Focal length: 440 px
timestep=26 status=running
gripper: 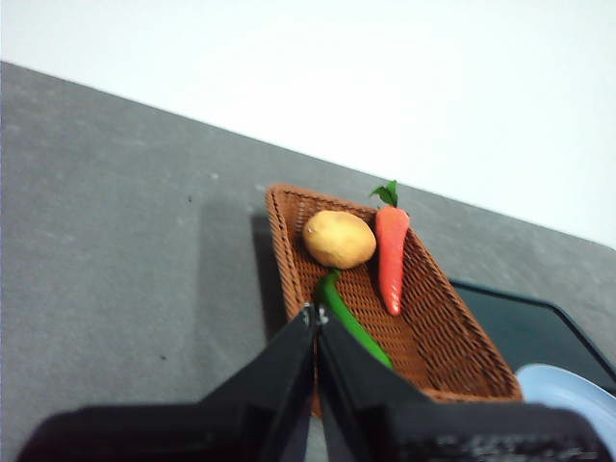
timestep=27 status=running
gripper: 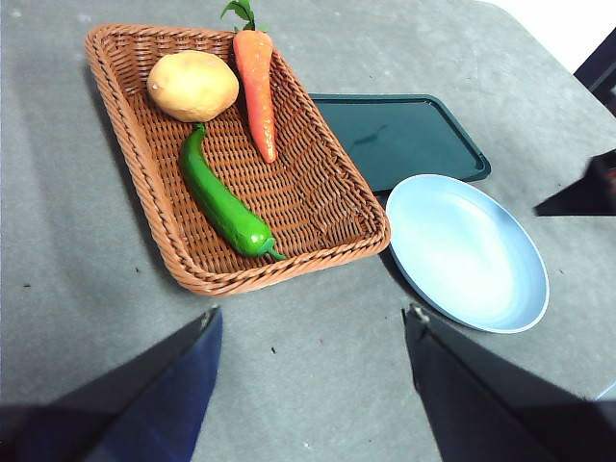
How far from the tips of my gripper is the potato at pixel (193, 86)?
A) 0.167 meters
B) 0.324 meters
B
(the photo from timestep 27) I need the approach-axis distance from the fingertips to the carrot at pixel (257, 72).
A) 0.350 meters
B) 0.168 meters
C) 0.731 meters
A
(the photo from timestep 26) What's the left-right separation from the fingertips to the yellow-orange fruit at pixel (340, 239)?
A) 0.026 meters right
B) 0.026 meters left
A
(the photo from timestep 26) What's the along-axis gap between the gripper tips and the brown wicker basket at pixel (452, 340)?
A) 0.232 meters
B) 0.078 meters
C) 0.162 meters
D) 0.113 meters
A
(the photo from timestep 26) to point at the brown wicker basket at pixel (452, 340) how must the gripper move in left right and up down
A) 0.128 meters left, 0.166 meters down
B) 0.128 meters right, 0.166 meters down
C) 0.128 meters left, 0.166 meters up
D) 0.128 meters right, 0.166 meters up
B
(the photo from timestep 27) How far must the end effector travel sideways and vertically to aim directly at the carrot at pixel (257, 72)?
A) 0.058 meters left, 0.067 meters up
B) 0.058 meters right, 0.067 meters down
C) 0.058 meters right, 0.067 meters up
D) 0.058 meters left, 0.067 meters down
A
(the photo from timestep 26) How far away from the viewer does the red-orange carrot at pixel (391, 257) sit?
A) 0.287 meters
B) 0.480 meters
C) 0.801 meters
B
